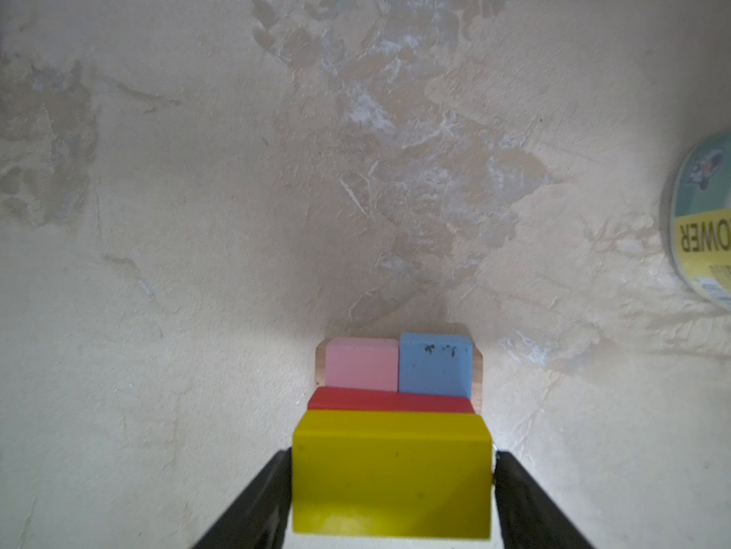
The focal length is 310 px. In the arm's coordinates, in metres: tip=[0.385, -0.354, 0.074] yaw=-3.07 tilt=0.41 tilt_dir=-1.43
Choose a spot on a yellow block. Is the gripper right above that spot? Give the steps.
Yellow block: at (390, 479)
Where the gripper would land: (392, 443)
Gap right in the image ≈ -0.001 m
Gap up in the image ≈ -0.009 m
Image right, in the arm's axes = (cos(yaw), sin(yaw)) = (cos(-3.07), sin(-3.07)) = (-0.997, -0.072)
Image up, in the arm's axes = (-sin(yaw), cos(yaw)) = (0.072, -0.997)
Move = gap right × image right + gap up × image up = -0.001 × (-0.997, -0.072) + (-0.009) × (0.072, -0.997) = (0.000, 0.009) m
Target = tip + move = (0.385, -0.354) + (0.000, 0.009) = (0.385, -0.345) m
Length of the move = √(0.000² + 0.009²) = 0.009 m
Lined up (within 0.02 m)? 0.009 < 0.02, so yes
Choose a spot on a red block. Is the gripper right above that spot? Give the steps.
Red block: at (390, 400)
Where the gripper would land: (392, 443)
Gap right in the image ≈ -0.001 m
Gap up in the image ≈ 0.003 m
Image right, in the arm's axes = (cos(yaw), sin(yaw)) = (cos(-3.07), sin(-3.07)) = (-0.997, -0.072)
Image up, in the arm's axes = (-sin(yaw), cos(yaw)) = (0.072, -0.997)
Move = gap right × image right + gap up × image up = -0.001 × (-0.997, -0.072) + 0.003 × (0.072, -0.997) = (0.001, -0.003) m
Target = tip + move = (0.385, -0.354) + (0.001, -0.003) = (0.386, -0.357) m
Length of the move = √(0.001² + (-0.003)²) = 0.003 m
Lined up (within 0.02 m)? 0.003 < 0.02, so yes
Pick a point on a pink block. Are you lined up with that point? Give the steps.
Pink block: at (362, 364)
Where the gripper would land: (392, 443)
Gap right in the image ≈ -0.013 m
Gap up in the image ≈ 0.013 m
Image right, in the arm's axes = (cos(yaw), sin(yaw)) = (cos(-3.07), sin(-3.07)) = (-0.997, -0.072)
Image up, in the arm's axes = (-sin(yaw), cos(yaw)) = (0.072, -0.997)
Move = gap right × image right + gap up × image up = -0.013 × (-0.997, -0.072) + 0.013 × (0.072, -0.997) = (0.014, -0.012) m
Target = tip + move = (0.385, -0.354) + (0.014, -0.012) = (0.399, -0.366) m
Length of the move = √(0.014² + (-0.012)²) = 0.018 m
Lined up (within 0.02 m)? 0.018 < 0.02, so yes
